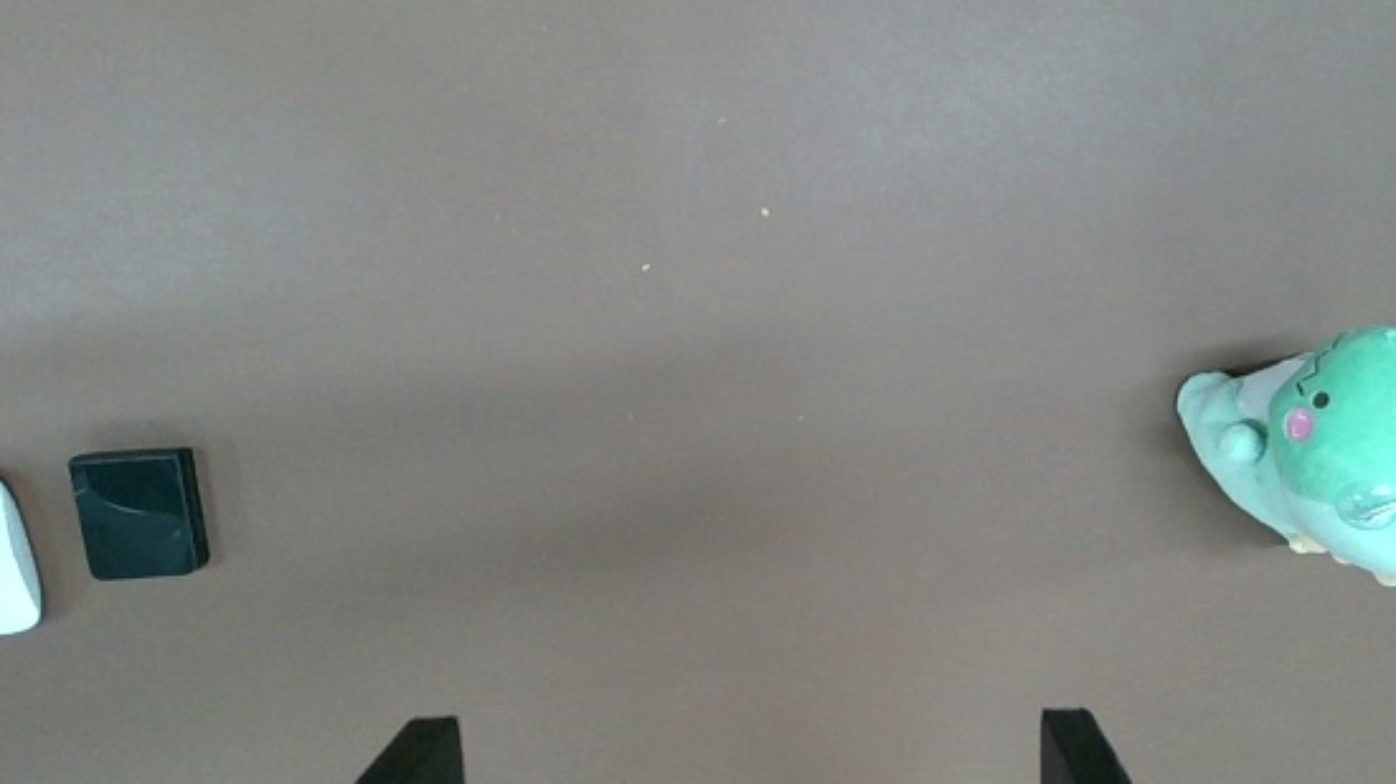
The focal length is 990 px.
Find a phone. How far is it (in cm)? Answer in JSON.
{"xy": [138, 511], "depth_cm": 63.1}
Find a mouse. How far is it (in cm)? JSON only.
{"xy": [11, 561], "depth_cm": 64.3}
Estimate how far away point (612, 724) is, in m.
0.672
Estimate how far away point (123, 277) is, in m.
0.622
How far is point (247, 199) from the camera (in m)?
0.612
